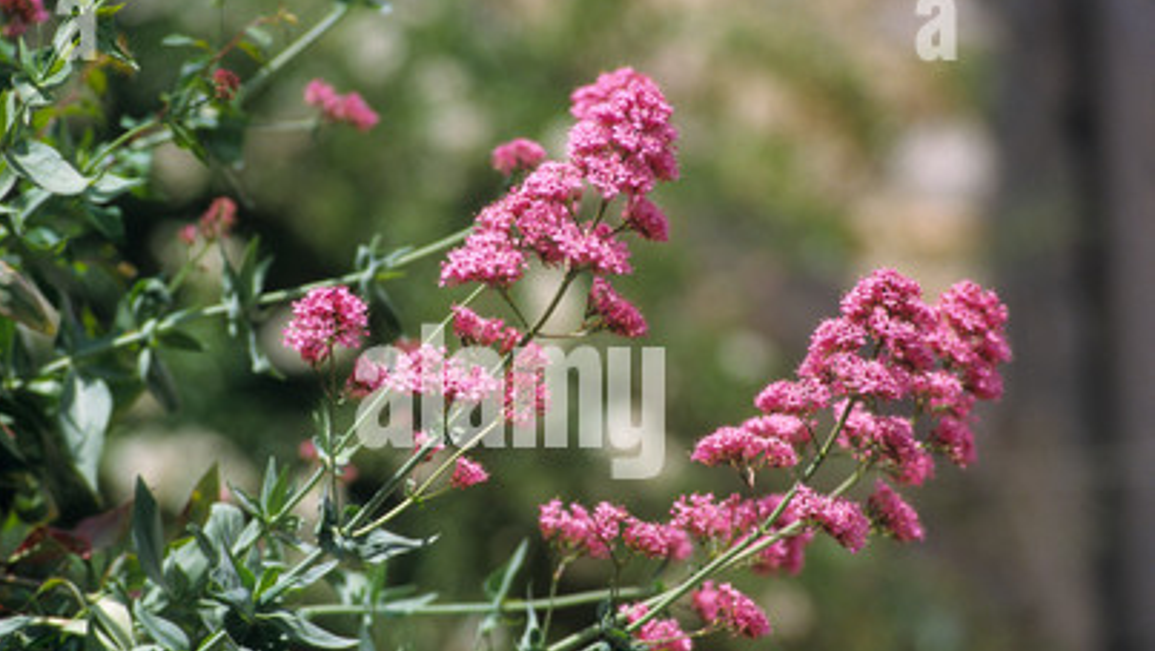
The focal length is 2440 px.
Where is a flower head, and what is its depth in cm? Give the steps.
Location: (623, 133)
Opposite edges: (611, 73), (634, 193)
Apparent size = √((634 - 611)² + (193 - 73)²) = 122 px
True size ≈ 3.8 cm
Distance from the camera = focal length × true size / apparent size = 2440 × 3.8 / 122 = 76.0 cm
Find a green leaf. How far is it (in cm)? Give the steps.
Location: (84, 423)
Opposite edges: (84, 377), (96, 491)
Apparent size = √((96 - 84)² + (491 - 377)²) = 115 px
True size ≈ 4.1 cm
Distance from the camera = focal length × true size / apparent size = 2440 × 4.1 / 115 = 87.0 cm
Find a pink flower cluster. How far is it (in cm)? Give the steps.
Location: (872, 414)
Opposite edges: (631, 620), (1004, 311)
Apparent size = √((1004 - 631)² + (620 - 311)²) = 484 px
True size ≈ 15.1 cm
Distance from the camera = focal length × true size / apparent size = 2440 × 15.1 / 484 = 76.1 cm
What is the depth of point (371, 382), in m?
0.777
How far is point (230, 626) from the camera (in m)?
0.744
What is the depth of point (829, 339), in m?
0.743
